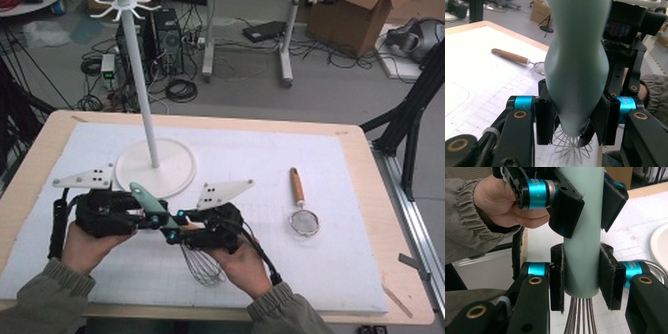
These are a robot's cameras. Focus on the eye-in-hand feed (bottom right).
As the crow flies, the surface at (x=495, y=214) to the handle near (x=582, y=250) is 15 cm.
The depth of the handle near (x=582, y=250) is 9 cm.
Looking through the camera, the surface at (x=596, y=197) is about 8 cm away.
